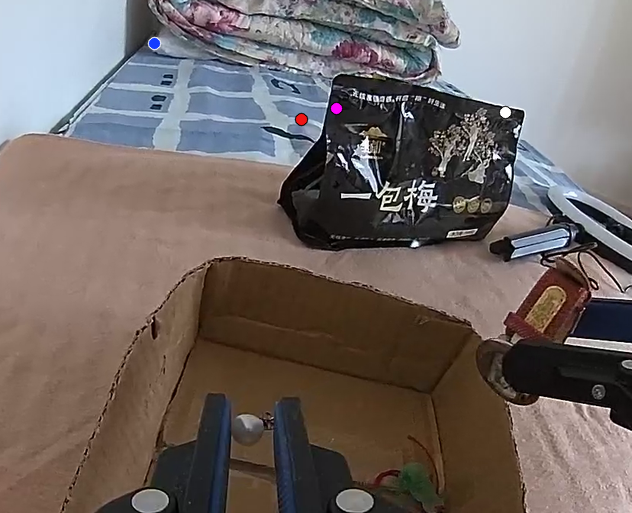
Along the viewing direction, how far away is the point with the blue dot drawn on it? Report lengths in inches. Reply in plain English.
The point with the blue dot drawn on it sits about 40.0 inches away.
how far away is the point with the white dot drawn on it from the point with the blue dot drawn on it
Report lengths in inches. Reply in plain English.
Best guess: 35.4 inches.
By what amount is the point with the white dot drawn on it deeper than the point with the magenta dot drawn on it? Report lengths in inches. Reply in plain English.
It's 3.0 inches deeper.
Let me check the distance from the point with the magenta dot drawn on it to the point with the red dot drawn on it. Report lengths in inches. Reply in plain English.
Somewhere around 15.5 inches.
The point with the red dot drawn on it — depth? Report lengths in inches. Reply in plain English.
I'd estimate 28.9 inches.
